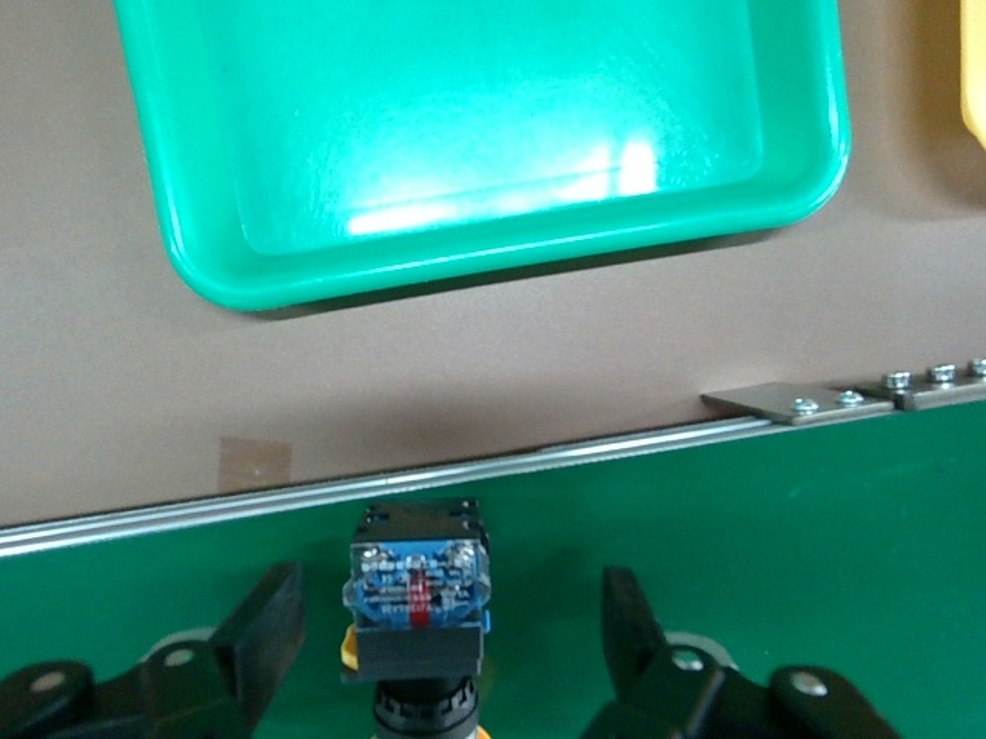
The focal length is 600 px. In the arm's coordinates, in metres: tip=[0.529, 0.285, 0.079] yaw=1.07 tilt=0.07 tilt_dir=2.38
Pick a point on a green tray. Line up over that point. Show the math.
Green tray: pixel (344, 147)
Going straight down, the gripper lands at: (457, 588)
Error right in the picture ≈ -0.047 m
Error up in the picture ≈ 0.146 m
Picture right, in the arm's axes = (cos(yaw), sin(yaw)) = (cos(1.07), sin(1.07)) = (0.480, 0.877)
Picture up, in the arm's axes = (-sin(yaw), cos(yaw)) = (-0.877, 0.480)
Move = error right × picture right + error up × picture up = -0.047 × (0.480, 0.877) + 0.146 × (-0.877, 0.480) = (-0.151, 0.029) m
Goal = tip + move = (0.529, 0.285) + (-0.151, 0.029) = (0.378, 0.314) m
Distance to move = √((-0.151)² + 0.029²) = 0.154 m
Lined up to begin with (within 0.02 m)? 0.154 ≥ 0.02, so no
